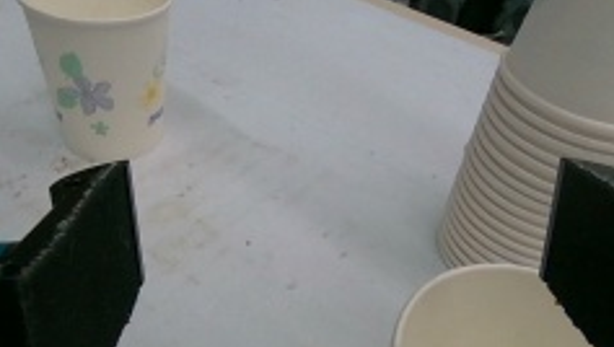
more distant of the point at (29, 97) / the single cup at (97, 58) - the point at (29, 97)
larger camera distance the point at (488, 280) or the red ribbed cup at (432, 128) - not in view
